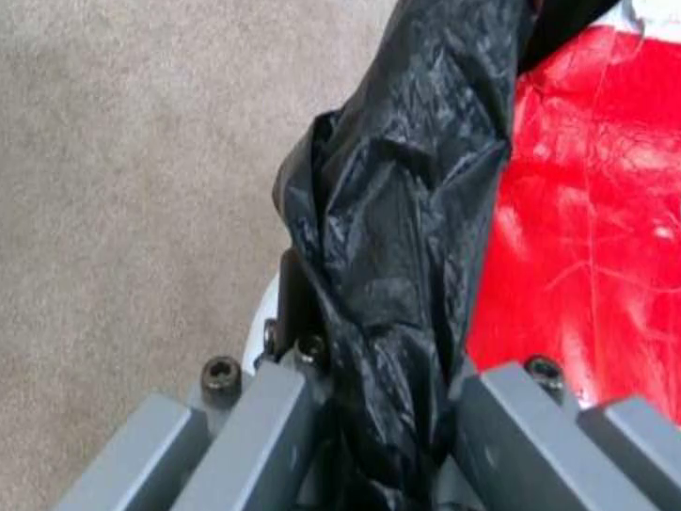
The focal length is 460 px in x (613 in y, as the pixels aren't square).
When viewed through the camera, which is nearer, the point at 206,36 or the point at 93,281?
the point at 93,281

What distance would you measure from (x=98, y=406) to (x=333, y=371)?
382mm

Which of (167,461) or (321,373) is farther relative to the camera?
(321,373)

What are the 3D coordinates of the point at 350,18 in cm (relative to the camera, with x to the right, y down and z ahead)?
(1.4, -25.9, 66.4)

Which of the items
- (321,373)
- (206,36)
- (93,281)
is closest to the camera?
(321,373)

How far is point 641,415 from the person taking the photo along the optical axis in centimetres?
8.1

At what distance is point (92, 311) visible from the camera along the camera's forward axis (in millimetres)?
409

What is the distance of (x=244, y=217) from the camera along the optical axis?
1.658 ft

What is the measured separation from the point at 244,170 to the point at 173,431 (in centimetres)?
46.2

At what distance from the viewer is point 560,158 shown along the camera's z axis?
14.3cm

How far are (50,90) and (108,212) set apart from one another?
110mm

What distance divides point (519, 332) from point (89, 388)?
385 millimetres

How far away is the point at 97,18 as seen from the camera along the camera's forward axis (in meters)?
0.475

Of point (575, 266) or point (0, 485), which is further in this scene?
point (0, 485)

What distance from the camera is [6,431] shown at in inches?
14.05

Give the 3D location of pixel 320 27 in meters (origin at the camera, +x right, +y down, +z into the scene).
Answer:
(-0.028, -0.237, 0.630)

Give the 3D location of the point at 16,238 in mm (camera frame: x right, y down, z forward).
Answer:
(-291, -11, 390)

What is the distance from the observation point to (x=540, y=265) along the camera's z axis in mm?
135

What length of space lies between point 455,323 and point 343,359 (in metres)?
0.022

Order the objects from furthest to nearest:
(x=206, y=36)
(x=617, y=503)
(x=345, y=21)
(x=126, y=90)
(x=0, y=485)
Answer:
1. (x=345, y=21)
2. (x=206, y=36)
3. (x=126, y=90)
4. (x=0, y=485)
5. (x=617, y=503)

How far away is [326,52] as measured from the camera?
623mm

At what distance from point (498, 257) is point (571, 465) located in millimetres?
74

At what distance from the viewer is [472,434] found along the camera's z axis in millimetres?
89
